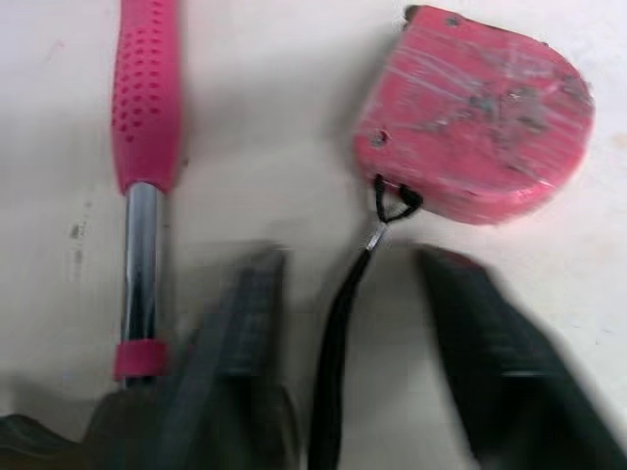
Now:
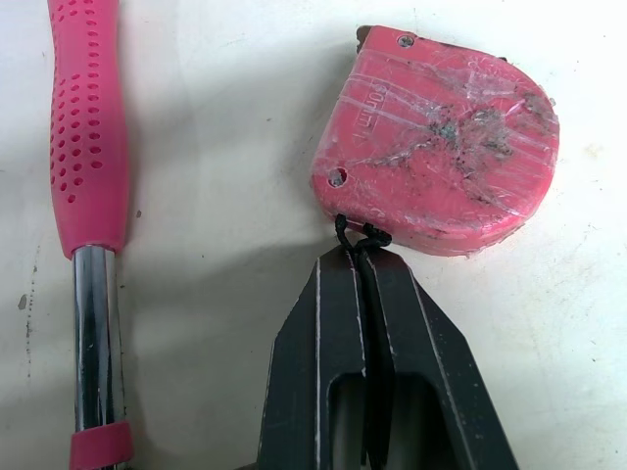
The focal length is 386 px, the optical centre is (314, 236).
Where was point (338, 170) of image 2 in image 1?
[380, 133]
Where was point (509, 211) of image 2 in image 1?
[540, 181]
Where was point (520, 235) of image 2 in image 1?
[547, 211]
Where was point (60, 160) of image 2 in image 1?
[122, 104]
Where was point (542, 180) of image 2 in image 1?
[574, 156]
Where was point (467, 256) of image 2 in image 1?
[495, 225]
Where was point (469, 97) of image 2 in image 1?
[509, 75]
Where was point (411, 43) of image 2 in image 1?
[457, 23]
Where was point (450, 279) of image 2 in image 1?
[475, 244]
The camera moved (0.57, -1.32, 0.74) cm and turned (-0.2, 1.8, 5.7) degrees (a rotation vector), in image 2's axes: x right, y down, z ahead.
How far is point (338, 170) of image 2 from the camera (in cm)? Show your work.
Match in image 1: (380, 133)
Lens distortion: small
With the camera's turn undone = (380, 133) rotated by (0.2, -1.8, -5.7) degrees = (357, 127)
Shift in y = 127 - 170 = -43 px
Pixels from centre = 127 - 236 = -109 px
Depth = (focal length · move down - pixels from centre · move ahead) / shift = (386 · (-1.32) - (-109) · 0.74) / (-43) = (-509.52 - (-80.66)) / (-43) = -428.86 / (-43) = 10.0 cm
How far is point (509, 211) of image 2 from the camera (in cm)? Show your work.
Match in image 1: (540, 181)
Lens distortion: small
With the camera's turn undone = (540, 181) rotated by (0.2, -1.8, -5.7) degrees = (518, 159)
Shift in y = 159 - 211 = -52 px
Pixels from centre = 159 - 236 = -77 px
Depth = (focal length · move down - pixels from centre · move ahead) / shift = (386 · (-1.32) - (-77) · 0.74) / (-52) = (-509.52 - (-56.98)) / (-52) = -452.54 / (-52) = 8.7 cm
